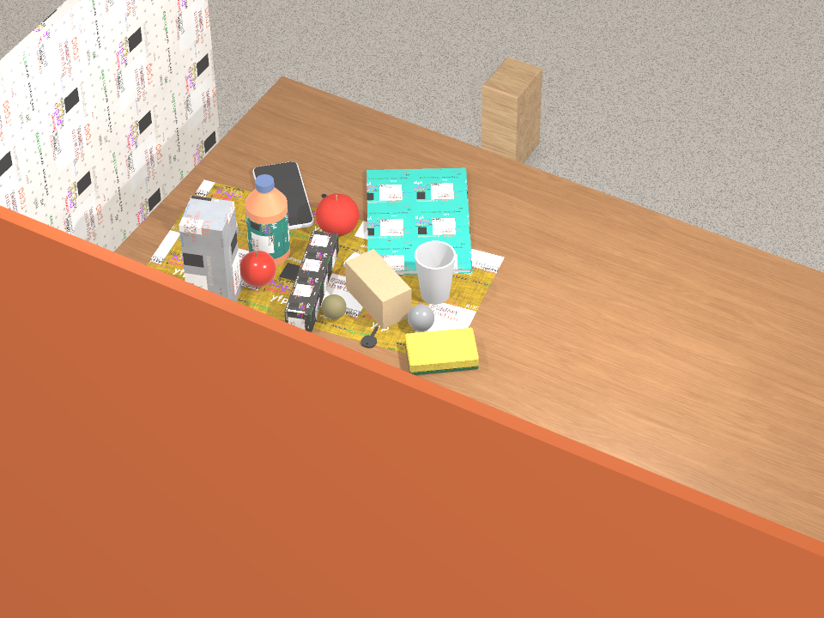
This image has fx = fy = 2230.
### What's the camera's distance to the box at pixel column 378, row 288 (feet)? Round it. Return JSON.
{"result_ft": 11}

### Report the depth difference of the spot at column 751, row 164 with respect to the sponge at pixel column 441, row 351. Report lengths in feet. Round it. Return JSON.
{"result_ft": 6}

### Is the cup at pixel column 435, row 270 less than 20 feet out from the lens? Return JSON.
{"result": true}

